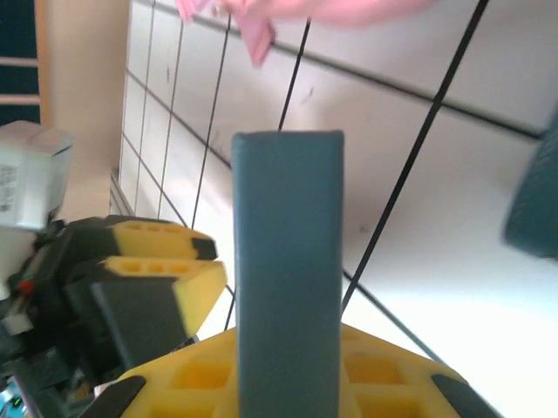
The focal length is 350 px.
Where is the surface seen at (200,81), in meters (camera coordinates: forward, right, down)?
(0.324, -0.073, -0.124)

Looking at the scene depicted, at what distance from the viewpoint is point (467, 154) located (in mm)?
137

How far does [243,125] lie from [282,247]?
0.769 ft

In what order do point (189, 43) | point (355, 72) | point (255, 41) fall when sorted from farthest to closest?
point (189, 43)
point (255, 41)
point (355, 72)

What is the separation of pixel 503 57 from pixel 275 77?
0.141m

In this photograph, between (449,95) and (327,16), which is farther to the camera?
(327,16)

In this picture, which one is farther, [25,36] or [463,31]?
[25,36]

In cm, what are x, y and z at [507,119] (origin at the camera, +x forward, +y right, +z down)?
(12.5, 8.4, -3.4)

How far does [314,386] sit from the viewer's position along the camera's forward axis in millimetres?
51

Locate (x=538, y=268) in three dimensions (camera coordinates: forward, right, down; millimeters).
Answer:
(121, 92, 20)

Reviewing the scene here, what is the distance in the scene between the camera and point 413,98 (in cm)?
15.5

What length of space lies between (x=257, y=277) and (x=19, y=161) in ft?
0.455

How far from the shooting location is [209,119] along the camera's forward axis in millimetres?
315

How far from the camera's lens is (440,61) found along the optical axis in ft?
0.470

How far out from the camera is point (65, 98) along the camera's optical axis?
54.7 centimetres

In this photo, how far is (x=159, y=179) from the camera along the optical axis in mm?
438

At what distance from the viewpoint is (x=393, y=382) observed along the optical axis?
2.73 inches

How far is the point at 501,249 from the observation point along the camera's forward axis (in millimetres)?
130

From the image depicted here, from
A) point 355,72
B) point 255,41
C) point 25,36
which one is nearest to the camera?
point 355,72

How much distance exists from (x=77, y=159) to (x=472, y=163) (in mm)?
646

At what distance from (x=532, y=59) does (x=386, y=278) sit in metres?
0.107

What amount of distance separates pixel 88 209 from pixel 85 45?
0.301 metres
